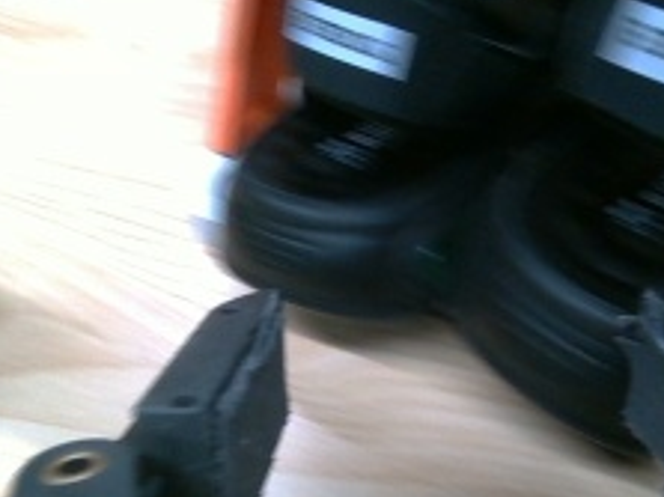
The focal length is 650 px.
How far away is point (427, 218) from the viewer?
144mm

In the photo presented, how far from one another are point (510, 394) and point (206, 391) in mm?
104

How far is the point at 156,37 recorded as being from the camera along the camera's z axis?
13.88 inches

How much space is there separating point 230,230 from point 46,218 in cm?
10.9

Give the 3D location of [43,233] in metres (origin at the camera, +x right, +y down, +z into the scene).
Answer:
(-0.099, -0.005, 0.237)

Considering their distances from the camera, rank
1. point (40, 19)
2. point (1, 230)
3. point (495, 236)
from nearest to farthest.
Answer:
point (495, 236) < point (1, 230) < point (40, 19)

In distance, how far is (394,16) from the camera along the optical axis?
0.13 meters

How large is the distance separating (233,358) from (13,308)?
15.6cm

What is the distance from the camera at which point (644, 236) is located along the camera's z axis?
119mm

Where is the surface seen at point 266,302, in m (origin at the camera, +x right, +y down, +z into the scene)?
(-0.009, 0.008, 0.097)

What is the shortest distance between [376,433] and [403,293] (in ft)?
0.12

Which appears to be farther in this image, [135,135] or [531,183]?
[135,135]

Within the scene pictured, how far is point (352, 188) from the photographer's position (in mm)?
149

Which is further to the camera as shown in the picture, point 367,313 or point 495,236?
point 367,313

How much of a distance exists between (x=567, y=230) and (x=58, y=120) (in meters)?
0.24

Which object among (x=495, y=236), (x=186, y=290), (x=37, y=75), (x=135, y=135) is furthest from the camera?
(x=37, y=75)

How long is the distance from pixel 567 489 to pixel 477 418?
0.088 feet

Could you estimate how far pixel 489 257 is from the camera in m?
0.13

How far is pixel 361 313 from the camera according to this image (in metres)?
0.16

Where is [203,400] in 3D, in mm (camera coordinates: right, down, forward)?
(-13, 16, 70)

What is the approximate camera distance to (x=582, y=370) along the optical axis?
10.0 cm

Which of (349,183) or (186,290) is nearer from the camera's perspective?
(349,183)

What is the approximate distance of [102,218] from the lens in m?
0.24
